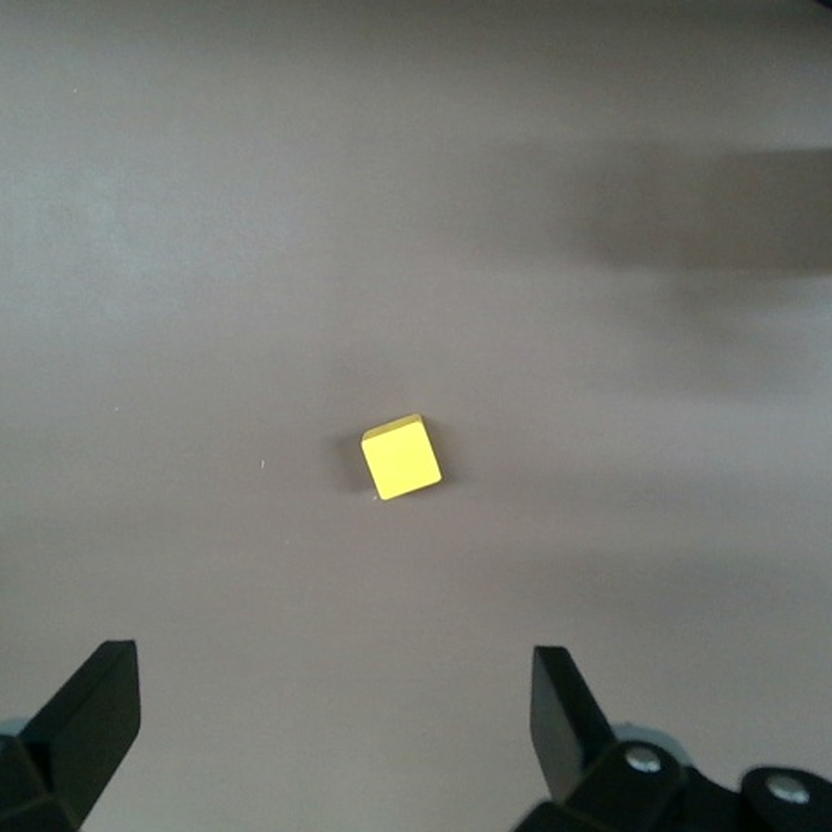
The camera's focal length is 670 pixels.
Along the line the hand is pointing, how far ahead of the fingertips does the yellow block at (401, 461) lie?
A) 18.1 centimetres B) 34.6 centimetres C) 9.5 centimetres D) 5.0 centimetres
B
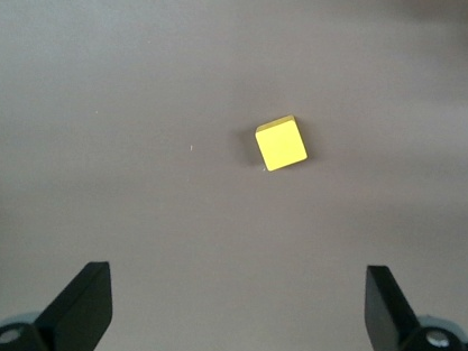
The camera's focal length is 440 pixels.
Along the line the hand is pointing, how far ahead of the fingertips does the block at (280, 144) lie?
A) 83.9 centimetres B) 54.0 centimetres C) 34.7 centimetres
C
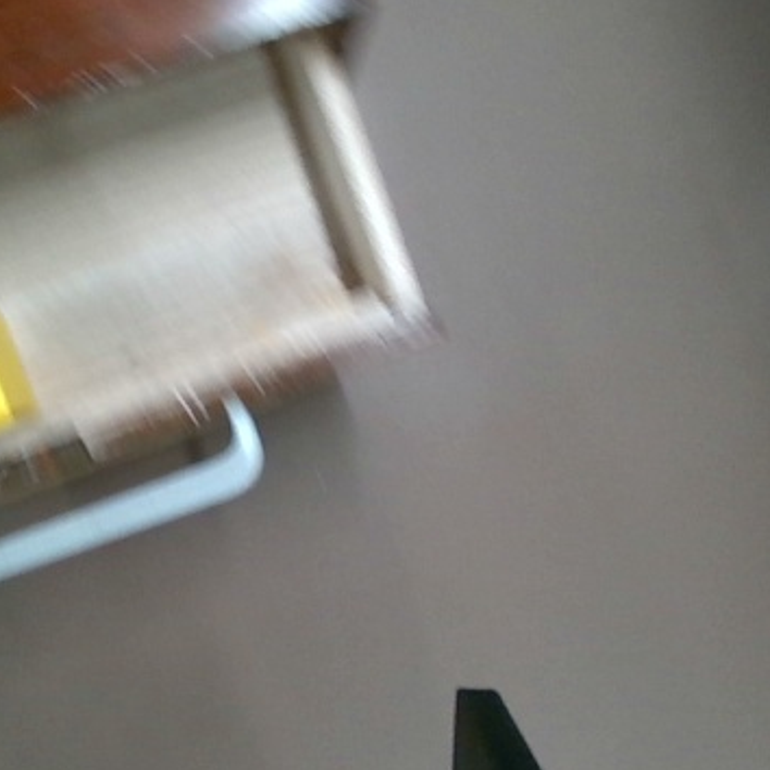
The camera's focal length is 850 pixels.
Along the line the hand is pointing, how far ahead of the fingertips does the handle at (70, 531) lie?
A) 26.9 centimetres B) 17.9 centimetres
B
